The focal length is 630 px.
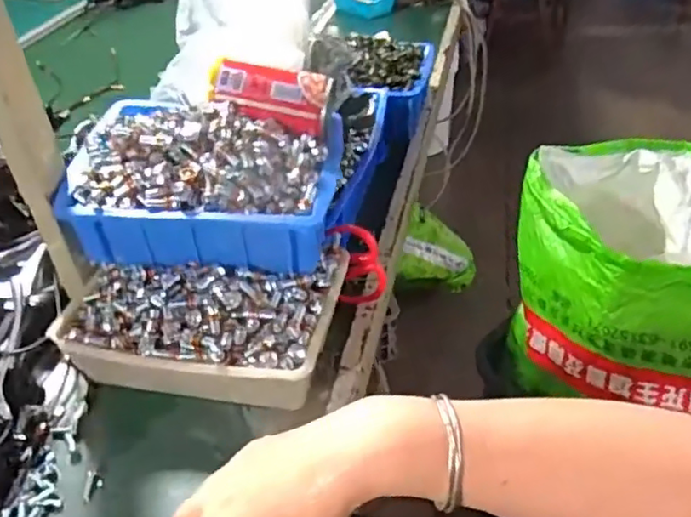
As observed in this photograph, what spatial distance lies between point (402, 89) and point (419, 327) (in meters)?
0.722

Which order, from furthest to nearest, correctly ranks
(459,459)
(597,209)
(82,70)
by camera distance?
(82,70) > (597,209) > (459,459)

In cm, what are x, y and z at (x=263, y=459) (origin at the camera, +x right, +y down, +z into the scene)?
(-4.5, 10.9, 34.0)

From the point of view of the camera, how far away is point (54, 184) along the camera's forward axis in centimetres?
57.0

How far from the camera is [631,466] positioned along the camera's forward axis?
0.335 metres

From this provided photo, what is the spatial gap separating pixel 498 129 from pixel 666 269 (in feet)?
4.812

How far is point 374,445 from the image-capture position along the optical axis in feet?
1.004

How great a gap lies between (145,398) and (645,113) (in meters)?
1.847

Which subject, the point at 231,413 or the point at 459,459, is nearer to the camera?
the point at 459,459

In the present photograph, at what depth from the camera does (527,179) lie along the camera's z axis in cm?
81.8

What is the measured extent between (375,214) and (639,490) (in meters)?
0.588

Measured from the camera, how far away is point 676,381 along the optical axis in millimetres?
722

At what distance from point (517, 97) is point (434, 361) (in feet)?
3.622

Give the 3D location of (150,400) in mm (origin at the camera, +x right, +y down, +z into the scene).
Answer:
(-188, 136, 603)

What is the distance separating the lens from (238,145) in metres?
0.568

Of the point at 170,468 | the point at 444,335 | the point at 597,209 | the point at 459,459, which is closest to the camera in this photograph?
the point at 459,459

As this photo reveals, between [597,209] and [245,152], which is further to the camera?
[597,209]

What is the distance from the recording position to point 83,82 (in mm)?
1262

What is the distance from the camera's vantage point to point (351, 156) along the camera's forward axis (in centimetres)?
75.4

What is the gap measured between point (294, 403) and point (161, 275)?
0.565ft

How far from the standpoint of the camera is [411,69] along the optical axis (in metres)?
0.950

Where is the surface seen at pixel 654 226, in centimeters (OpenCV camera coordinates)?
(45.8, -4.7, 92.7)

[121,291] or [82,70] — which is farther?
[82,70]
